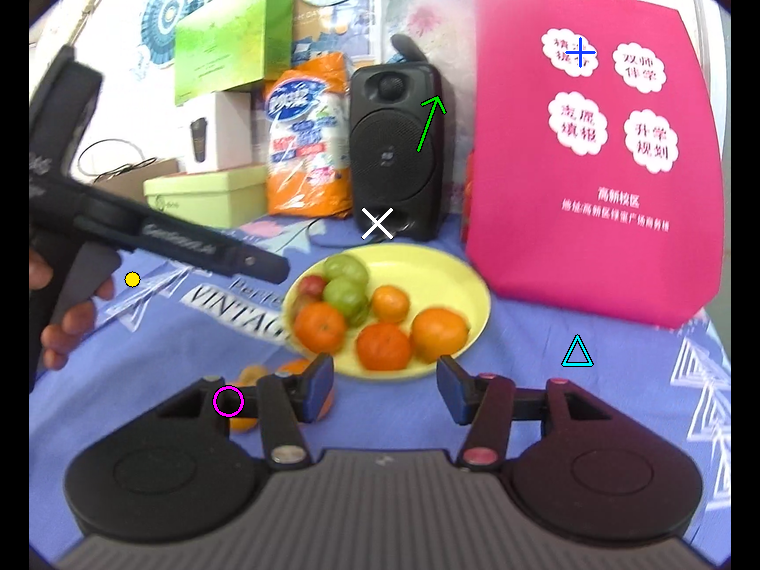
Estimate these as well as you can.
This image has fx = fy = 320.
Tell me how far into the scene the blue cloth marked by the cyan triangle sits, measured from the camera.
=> Estimated at 0.241 meters.
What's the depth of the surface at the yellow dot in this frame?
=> The camera is 0.358 meters from the surface at the yellow dot.
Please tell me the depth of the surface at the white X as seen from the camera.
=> Roughly 0.443 meters from the viewpoint.
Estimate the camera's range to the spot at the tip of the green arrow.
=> 0.342 meters or so.
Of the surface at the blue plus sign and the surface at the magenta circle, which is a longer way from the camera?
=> The surface at the blue plus sign lies farther out.
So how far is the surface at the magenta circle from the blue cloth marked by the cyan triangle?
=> Somewhere around 0.266 meters.
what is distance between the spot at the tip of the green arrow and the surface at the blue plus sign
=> Around 0.190 meters, point to point.
